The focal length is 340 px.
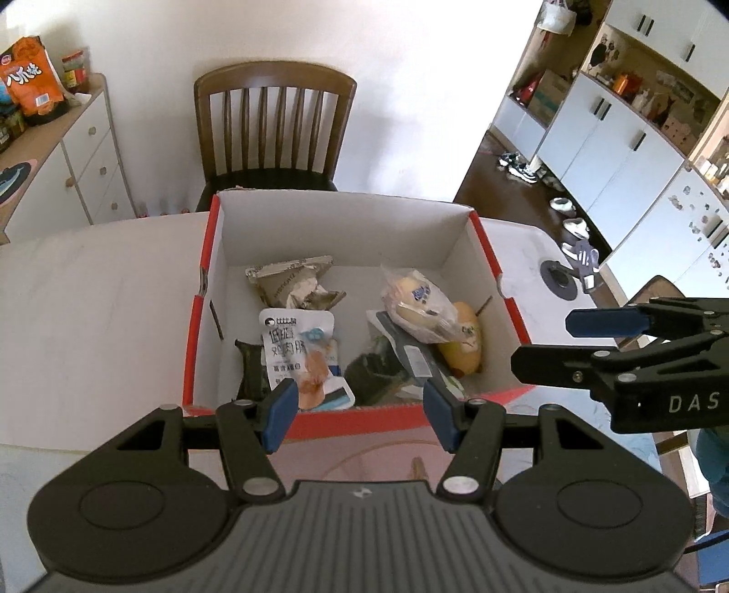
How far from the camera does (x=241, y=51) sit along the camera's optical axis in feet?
2.29

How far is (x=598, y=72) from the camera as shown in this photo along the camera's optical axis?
50.72 inches

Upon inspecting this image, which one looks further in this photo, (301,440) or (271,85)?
(271,85)

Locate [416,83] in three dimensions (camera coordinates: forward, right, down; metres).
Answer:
(0.897, 0.167, -0.723)

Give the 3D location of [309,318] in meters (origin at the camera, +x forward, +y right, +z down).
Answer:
(0.354, -0.052, -0.003)

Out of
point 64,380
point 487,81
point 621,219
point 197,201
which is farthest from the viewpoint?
point 621,219

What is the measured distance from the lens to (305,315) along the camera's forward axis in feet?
1.16

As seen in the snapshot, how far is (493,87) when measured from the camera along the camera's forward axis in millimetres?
933

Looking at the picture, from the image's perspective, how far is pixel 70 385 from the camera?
29.6 centimetres

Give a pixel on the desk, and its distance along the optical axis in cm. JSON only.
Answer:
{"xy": [100, 292], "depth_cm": 36.0}

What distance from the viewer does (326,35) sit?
71.9 cm

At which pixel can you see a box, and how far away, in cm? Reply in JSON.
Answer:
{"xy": [478, 228], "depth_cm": 39.3}

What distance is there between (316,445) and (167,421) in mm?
266

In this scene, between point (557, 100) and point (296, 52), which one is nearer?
point (296, 52)

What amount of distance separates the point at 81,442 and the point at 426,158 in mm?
1260

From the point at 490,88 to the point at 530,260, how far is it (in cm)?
77.9

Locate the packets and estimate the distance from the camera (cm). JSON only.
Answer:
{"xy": [296, 351], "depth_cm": 33.4}

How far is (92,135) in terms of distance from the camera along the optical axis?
2.044 ft

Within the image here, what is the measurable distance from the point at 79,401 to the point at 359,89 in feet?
3.36

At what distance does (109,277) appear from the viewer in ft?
1.23
